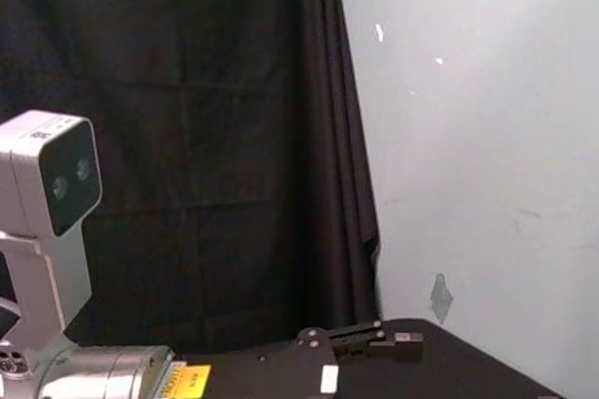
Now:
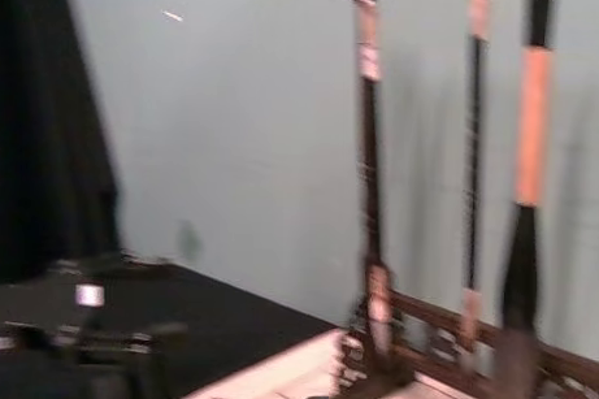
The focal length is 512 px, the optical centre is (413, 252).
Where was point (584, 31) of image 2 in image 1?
out of view
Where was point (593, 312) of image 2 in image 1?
out of view
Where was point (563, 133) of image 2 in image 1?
out of view
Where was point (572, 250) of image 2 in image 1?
out of view
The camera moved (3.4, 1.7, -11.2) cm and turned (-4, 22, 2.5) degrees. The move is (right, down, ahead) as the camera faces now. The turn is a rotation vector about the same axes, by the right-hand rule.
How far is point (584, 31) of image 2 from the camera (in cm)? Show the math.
In image 1: out of view, so can't triangulate
Estimated depth ≈ 48.4 cm
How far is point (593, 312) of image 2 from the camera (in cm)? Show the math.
In image 1: out of view, so can't triangulate
Estimated depth ≈ 56.5 cm
